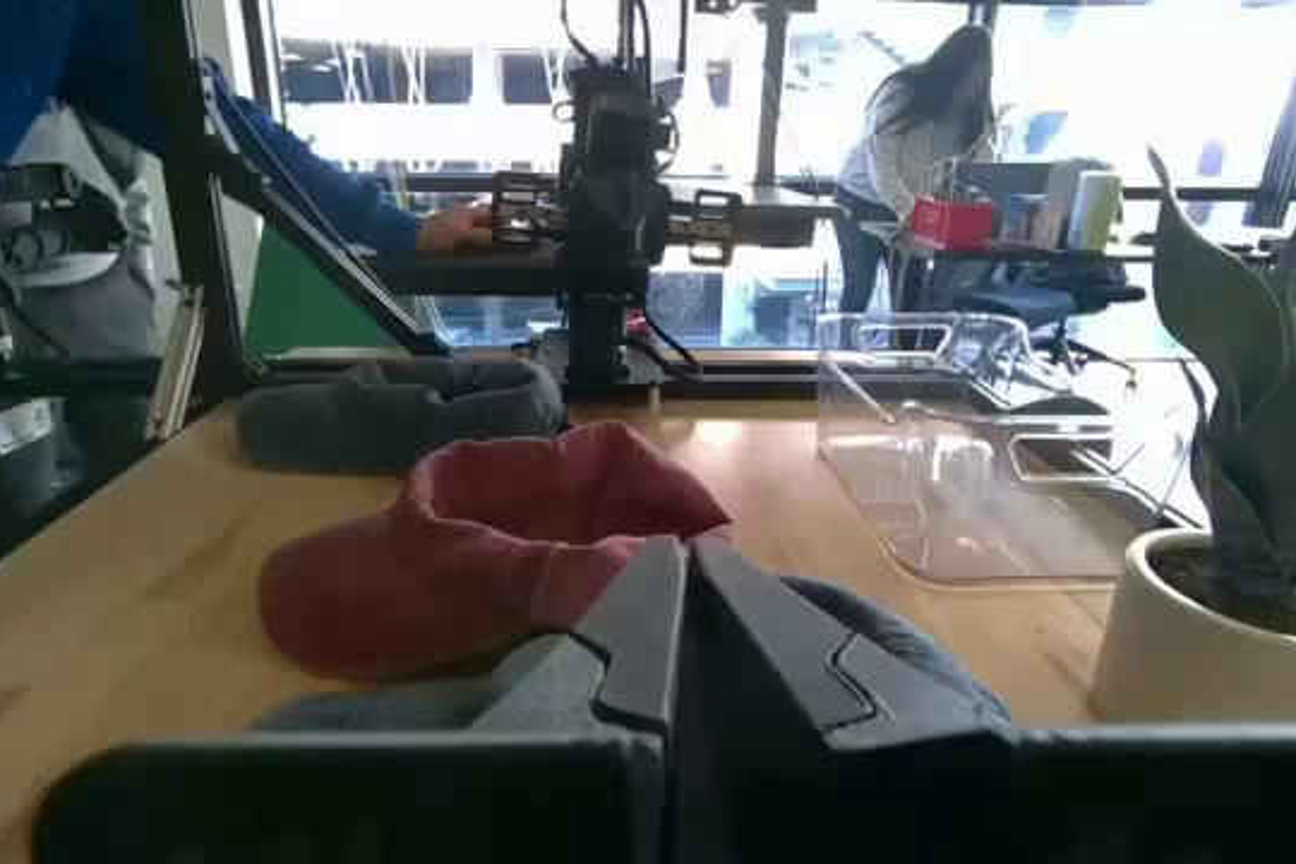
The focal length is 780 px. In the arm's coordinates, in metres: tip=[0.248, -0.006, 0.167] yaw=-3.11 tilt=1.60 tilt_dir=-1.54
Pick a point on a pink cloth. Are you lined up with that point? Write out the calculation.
Pink cloth: at (428, 584)
Going straight down, the gripper lands: below the picture
Offset right in the picture ~ -0.101 m
Offset up in the picture ~ 0.227 m
Picture right, in the arm's axes = (cos(yaw), sin(yaw)) = (cos(-3.11), sin(-3.11)) = (-1.000, -0.032)
Picture up, in the arm's axes = (-sin(yaw), cos(yaw)) = (0.032, -1.000)
Move = offset right * picture right + offset up * picture up = -0.101 * (-1.000, -0.032) + 0.227 * (0.032, -1.000) = (0.108, -0.224) m
New position = tip + move = (0.248, -0.006) + (0.108, -0.224) = (0.356, -0.230) m
Distance to move = sqrt(0.108**2 + (-0.224)**2) = 0.249 m
Lined up (within 0.02 m)? 0.249 >= 0.02, so no
